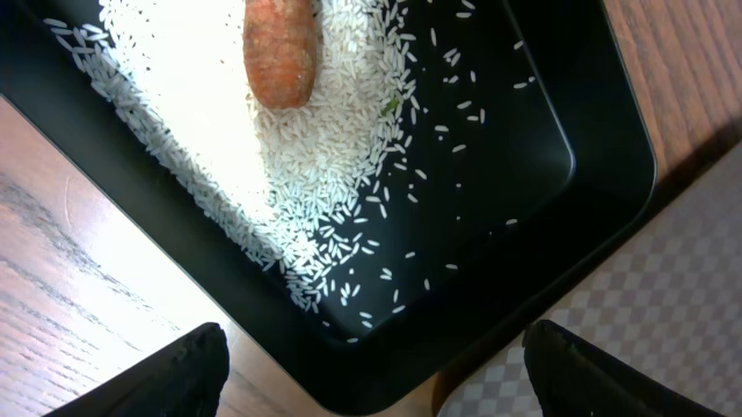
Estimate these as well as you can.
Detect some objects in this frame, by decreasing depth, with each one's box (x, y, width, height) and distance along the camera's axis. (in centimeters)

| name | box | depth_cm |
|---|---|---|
| gray checkered mat | [439, 147, 303, 270] | 25.6 |
| black tray | [0, 0, 655, 415] | 19.9 |
| orange carrot | [243, 0, 74, 109] | 13.0 |

